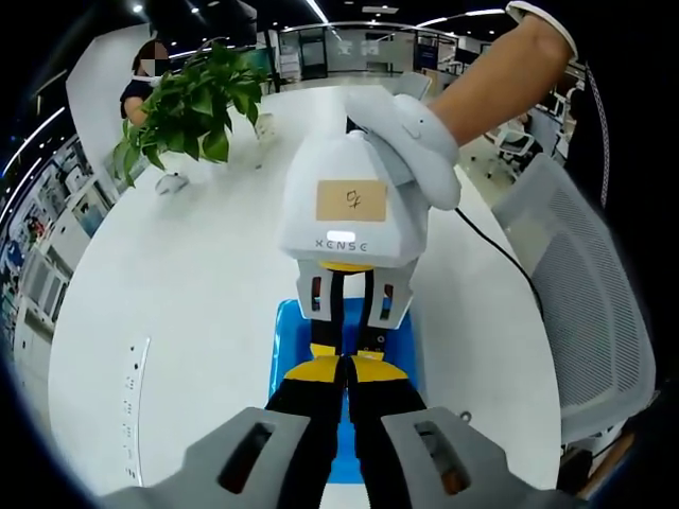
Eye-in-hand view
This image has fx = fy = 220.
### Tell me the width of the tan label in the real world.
1.5 cm

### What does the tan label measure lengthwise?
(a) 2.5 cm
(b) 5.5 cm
(a)

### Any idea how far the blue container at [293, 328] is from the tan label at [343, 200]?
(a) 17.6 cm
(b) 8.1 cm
(a)

